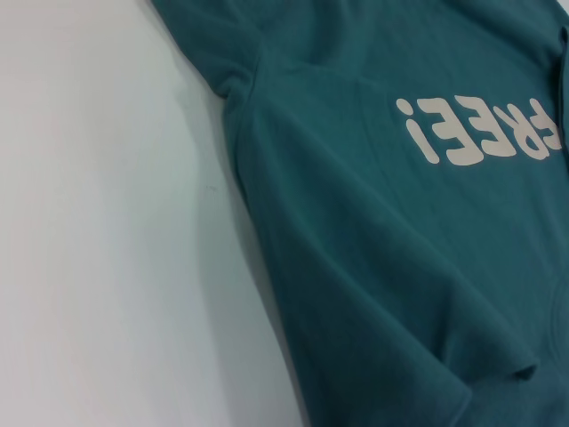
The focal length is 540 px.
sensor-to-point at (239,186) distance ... 25.2 cm
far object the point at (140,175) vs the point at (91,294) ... the point at (140,175)
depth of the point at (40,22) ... 25.0 cm
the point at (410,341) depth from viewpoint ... 21.2 cm
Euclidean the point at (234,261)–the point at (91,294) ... 6.0 cm
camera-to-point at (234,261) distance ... 22.9 cm
